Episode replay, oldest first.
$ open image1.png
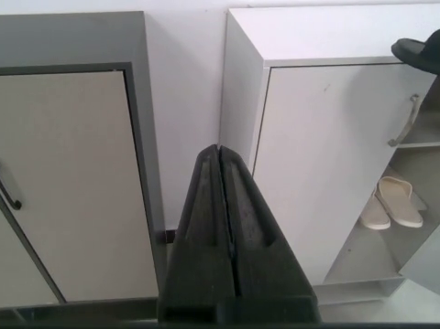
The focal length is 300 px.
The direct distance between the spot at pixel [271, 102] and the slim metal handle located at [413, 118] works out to 0.221 metres.
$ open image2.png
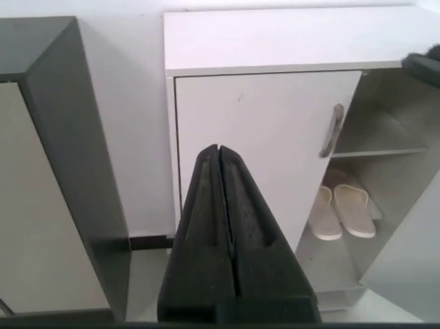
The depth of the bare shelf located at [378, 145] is 0.603 metres.
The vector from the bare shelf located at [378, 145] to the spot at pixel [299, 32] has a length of 0.277 metres.
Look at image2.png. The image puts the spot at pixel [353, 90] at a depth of 0.406 metres.
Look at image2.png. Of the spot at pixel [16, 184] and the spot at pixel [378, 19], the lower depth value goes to the spot at pixel [16, 184].
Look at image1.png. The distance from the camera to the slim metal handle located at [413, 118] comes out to 0.468 metres.
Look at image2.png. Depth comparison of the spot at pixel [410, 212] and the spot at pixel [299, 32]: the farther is the spot at pixel [410, 212].
